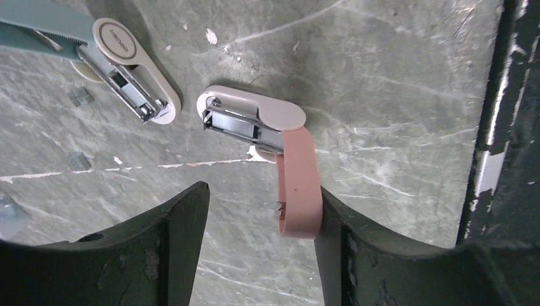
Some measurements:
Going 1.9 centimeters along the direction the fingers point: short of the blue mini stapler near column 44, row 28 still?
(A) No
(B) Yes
B
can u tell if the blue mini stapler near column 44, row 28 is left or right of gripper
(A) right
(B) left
B
